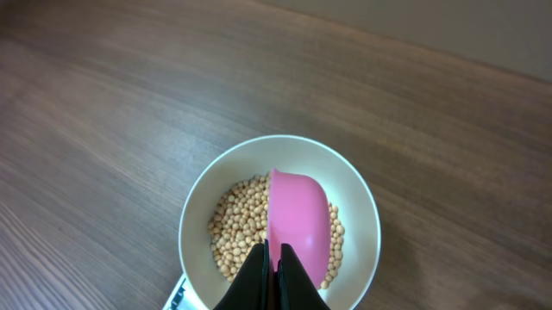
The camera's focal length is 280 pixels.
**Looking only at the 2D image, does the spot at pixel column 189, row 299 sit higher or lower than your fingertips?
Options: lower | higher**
lower

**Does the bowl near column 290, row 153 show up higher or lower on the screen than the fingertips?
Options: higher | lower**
higher

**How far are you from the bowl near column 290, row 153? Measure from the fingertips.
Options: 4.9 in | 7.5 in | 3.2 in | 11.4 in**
7.5 in

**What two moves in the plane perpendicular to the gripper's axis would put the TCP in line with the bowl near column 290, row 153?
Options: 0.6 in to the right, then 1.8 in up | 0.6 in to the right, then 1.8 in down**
0.6 in to the right, then 1.8 in down

